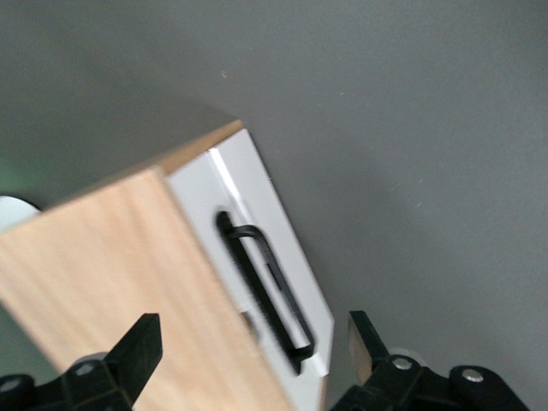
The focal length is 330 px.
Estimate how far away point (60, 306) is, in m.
0.335
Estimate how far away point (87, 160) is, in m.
0.507
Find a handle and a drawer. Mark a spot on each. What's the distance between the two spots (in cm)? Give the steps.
Handle: pixel (233, 235), depth ≈ 31.2 cm
Drawer: pixel (227, 180), depth ≈ 34.0 cm
Gap in the image plane ≈ 5.5 cm
Depth gap = 34.0 − 31.2 = 2.8 cm
Total distance = √(gap in the image plane² + depth gap²) = √(5.5² + 2.8²) = 6.2 cm
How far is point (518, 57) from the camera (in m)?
0.339
